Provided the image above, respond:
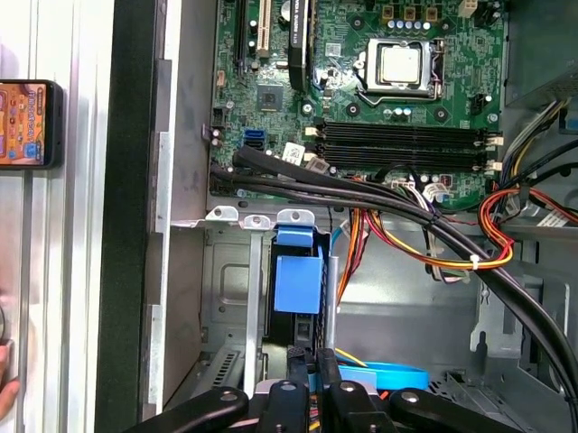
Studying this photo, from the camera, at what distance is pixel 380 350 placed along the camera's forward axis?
32.1 cm

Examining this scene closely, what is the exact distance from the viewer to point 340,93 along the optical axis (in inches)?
12.01

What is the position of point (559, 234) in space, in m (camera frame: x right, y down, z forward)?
(0.170, 0.008, 0.222)

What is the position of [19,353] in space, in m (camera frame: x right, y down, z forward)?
(-0.254, 0.125, 0.333)

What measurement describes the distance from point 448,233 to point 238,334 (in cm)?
19.6

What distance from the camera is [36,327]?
33.3 cm

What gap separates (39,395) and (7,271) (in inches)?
4.73

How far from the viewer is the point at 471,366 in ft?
1.049

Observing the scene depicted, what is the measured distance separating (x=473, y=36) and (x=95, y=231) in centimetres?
37.9

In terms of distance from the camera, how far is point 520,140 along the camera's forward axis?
294 millimetres

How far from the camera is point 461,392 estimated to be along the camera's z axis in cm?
28.7

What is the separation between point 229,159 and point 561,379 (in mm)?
267

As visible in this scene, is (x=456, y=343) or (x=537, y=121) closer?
(x=537, y=121)

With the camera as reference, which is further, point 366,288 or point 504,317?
point 366,288

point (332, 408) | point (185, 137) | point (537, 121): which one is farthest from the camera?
point (537, 121)

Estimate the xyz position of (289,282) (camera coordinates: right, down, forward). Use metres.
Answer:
(0.000, 0.029, 0.166)

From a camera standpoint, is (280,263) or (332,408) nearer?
(332,408)

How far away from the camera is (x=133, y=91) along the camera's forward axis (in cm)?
15.1

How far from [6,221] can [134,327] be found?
27.2 cm

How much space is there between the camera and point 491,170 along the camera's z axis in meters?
0.288

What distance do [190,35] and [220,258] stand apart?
0.180m

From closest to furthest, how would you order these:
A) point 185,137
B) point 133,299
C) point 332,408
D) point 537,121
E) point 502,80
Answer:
point 332,408
point 133,299
point 185,137
point 537,121
point 502,80

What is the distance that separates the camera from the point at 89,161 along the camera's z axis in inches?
13.00
